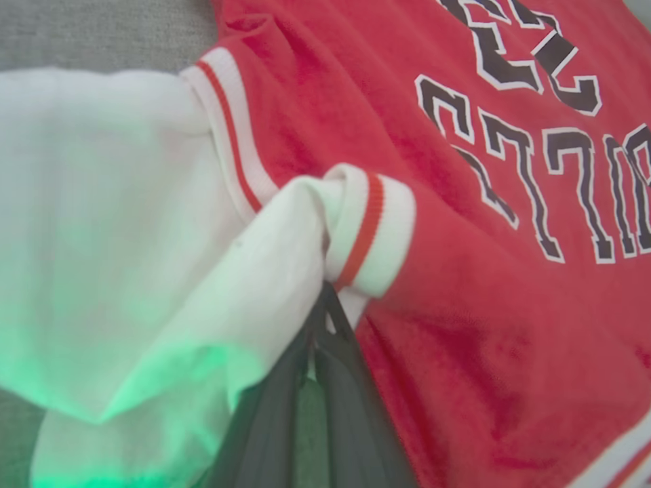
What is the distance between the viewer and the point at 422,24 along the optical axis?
0.153 metres

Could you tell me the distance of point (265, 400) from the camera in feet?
0.213

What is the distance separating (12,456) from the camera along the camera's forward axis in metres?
0.069

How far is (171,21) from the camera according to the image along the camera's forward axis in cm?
10.5

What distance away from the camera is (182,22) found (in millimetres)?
106

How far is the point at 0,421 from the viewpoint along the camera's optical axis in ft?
0.228

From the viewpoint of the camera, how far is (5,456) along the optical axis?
0.224ft

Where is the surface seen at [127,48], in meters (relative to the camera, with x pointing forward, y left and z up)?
(0.098, 0.062, 0.061)

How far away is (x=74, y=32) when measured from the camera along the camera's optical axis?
3.78 inches

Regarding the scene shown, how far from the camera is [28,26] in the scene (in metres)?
0.093

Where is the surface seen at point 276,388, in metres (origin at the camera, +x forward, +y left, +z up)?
(0.068, 0.010, -0.029)
